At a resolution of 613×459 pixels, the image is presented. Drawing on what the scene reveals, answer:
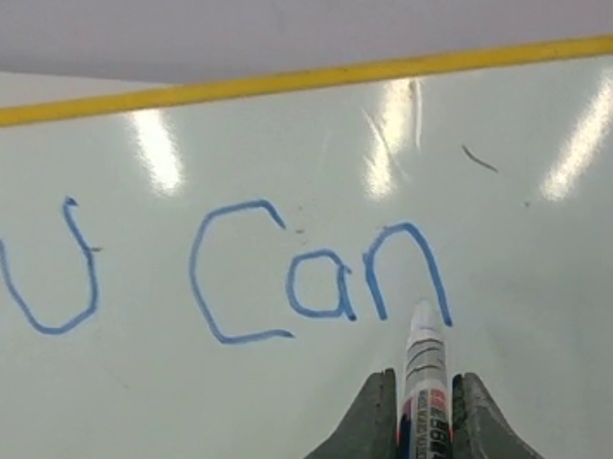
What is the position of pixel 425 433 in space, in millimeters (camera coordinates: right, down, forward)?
(20, 35, 124)

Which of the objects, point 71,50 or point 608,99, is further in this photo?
point 71,50

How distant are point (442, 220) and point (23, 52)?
24.82 inches

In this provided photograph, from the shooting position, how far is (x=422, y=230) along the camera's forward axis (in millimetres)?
247

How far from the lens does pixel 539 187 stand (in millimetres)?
238

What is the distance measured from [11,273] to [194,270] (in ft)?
0.215

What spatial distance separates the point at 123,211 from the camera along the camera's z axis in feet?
0.878

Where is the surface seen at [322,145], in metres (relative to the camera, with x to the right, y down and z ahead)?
(0.006, -0.027, 0.250)

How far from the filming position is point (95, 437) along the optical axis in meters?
0.286

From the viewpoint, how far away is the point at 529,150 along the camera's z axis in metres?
0.237

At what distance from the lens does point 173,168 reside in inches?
10.29

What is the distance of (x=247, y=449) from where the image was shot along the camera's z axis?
0.274 meters

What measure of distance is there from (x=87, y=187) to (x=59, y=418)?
0.286 ft

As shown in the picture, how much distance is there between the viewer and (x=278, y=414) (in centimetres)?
26.9

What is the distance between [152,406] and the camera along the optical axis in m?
0.279

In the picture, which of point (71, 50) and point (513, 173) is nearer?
point (513, 173)

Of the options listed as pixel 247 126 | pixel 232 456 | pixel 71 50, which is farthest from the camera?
pixel 71 50

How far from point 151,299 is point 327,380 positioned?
67mm

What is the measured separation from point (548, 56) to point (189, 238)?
0.133 meters

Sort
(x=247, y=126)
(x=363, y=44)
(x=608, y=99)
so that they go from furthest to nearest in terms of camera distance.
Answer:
(x=363, y=44), (x=247, y=126), (x=608, y=99)

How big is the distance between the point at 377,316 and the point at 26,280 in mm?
124

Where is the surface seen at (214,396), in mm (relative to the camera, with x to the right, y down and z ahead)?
(-32, 60, 273)

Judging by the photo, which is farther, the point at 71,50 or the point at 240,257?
the point at 71,50
